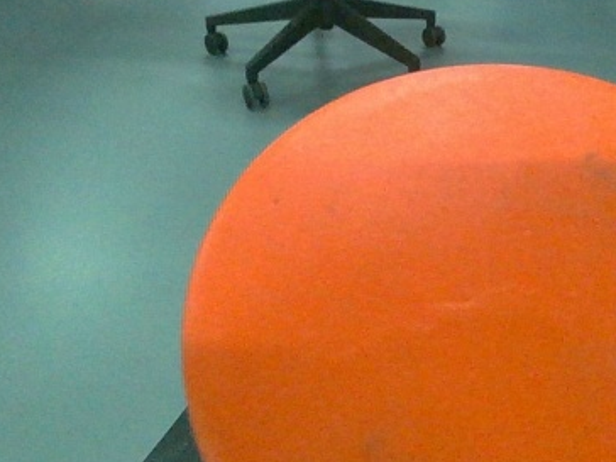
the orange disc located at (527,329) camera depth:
6.8 centimeters
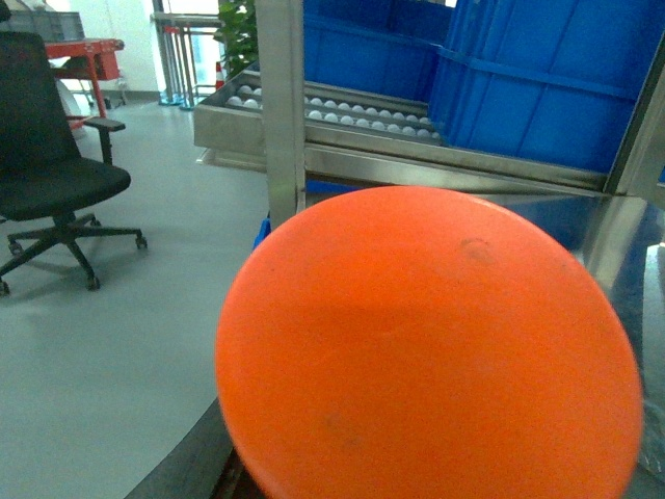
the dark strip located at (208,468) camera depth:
6.7 centimeters
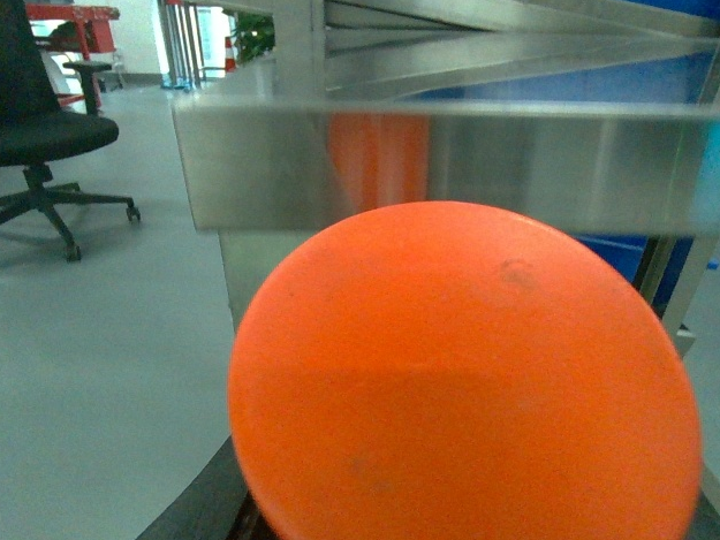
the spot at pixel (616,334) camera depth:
6.2 centimeters
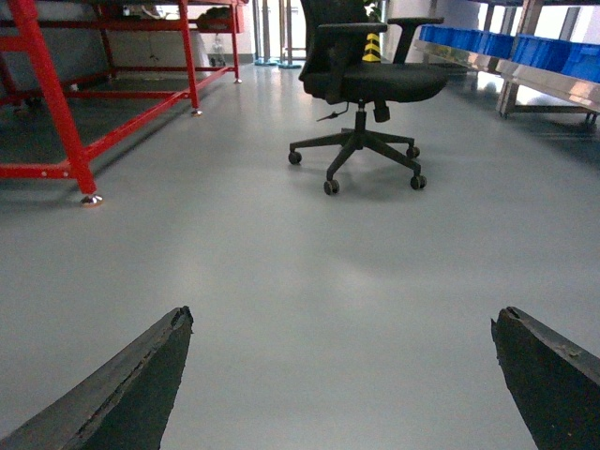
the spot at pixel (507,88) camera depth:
247.6 centimeters
